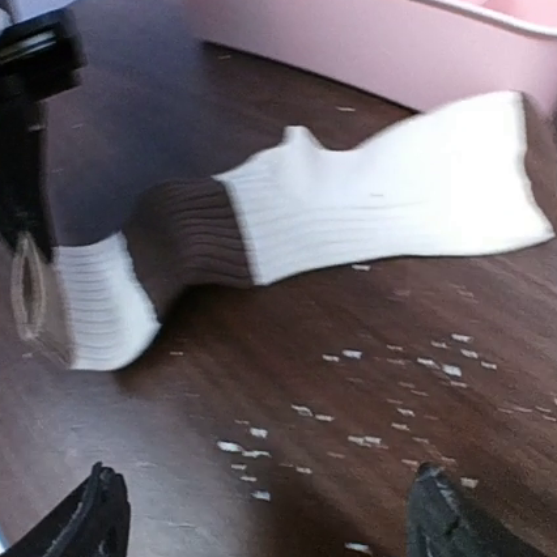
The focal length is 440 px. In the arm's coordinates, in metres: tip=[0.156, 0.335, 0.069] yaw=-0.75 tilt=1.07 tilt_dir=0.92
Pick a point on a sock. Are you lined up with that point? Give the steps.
Sock: at (439, 185)
Going straight down, the gripper lands at: (296, 510)
Error right in the picture ≈ 0.078 m
Error up in the picture ≈ 0.134 m
Picture right, in the arm's axes = (cos(yaw), sin(yaw)) = (cos(-0.75), sin(-0.75)) = (0.732, -0.682)
Picture up, in the arm's axes = (-sin(yaw), cos(yaw)) = (0.682, 0.732)
Move = error right × picture right + error up × picture up = 0.078 × (0.732, -0.682) + 0.134 × (0.682, 0.732) = (0.148, 0.045) m
Target = tip + move = (0.156, 0.335) + (0.148, 0.045) = (0.304, 0.380) m
Distance to move = √(0.148² + 0.045²) = 0.155 m
Lined up (within 0.02 m)? 0.155 ≥ 0.02, so no
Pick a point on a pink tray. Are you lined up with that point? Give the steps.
Pink tray: at (422, 25)
Going straight down, the gripper lands at: (296, 510)
Error right in the picture ≈ 0.085 m
Error up in the picture ≈ 0.196 m
Picture right, in the arm's axes = (cos(yaw), sin(yaw)) = (cos(-0.75), sin(-0.75)) = (0.732, -0.682)
Picture up, in the arm's axes = (-sin(yaw), cos(yaw)) = (0.682, 0.732)
Move = error right × picture right + error up × picture up = 0.085 × (0.732, -0.682) + 0.196 × (0.682, 0.732) = (0.196, 0.086) m
Target = tip + move = (0.156, 0.335) + (0.196, 0.086) = (0.352, 0.421) m
Distance to move = √(0.196² + 0.086²) = 0.214 m
Lined up (within 0.02 m)? 0.214 ≥ 0.02, so no
